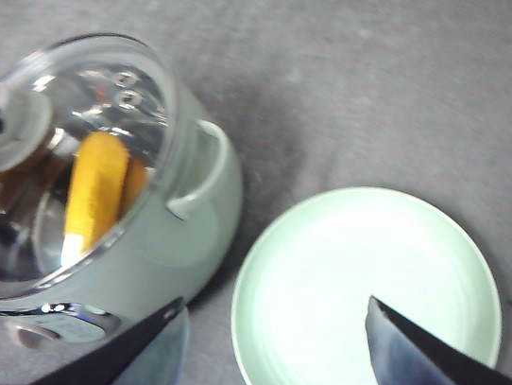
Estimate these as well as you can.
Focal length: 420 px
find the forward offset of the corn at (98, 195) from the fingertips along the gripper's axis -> Around 25.0 cm forward.
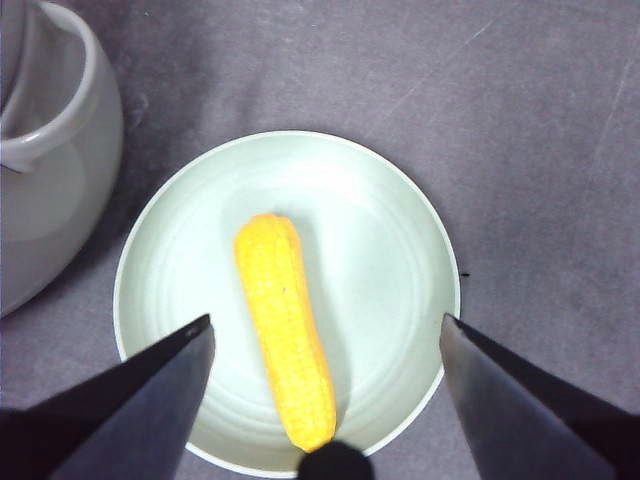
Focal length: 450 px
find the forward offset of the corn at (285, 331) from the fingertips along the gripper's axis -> Around 9.5 cm forward.
